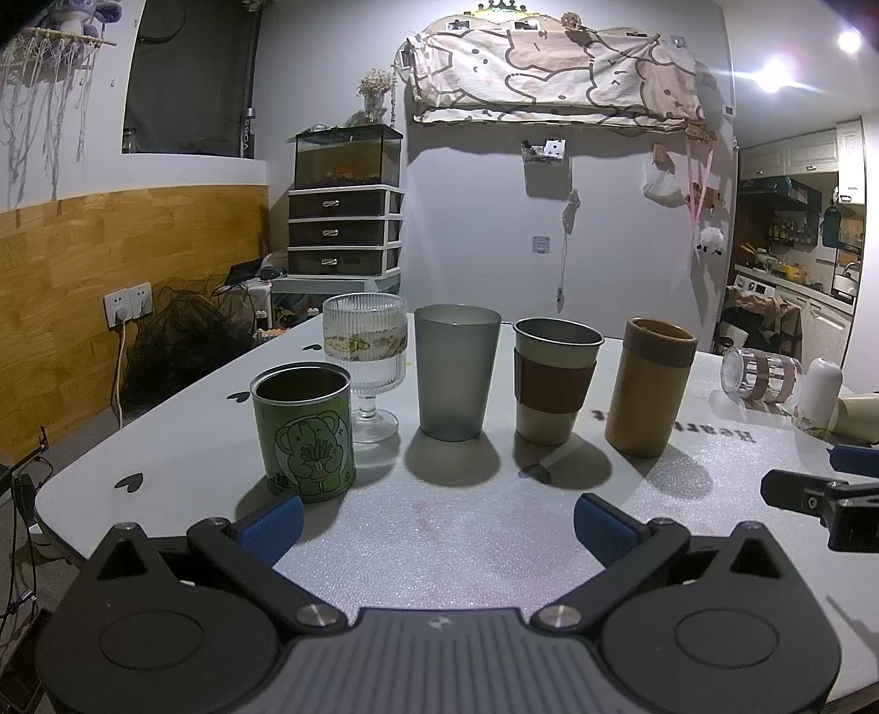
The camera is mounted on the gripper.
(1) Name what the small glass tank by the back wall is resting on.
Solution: a set of drawers
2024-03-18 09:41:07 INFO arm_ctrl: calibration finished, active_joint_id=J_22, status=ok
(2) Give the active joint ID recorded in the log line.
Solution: J_22
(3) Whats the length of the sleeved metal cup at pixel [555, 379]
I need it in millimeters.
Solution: 122 mm
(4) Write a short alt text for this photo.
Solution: A robot gripper faces a row of assorted cups on a white table in a home.
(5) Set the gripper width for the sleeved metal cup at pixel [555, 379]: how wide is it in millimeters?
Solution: 69 mm
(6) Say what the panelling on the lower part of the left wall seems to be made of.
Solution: It seems to be made of wood.
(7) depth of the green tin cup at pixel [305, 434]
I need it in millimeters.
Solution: 263 mm
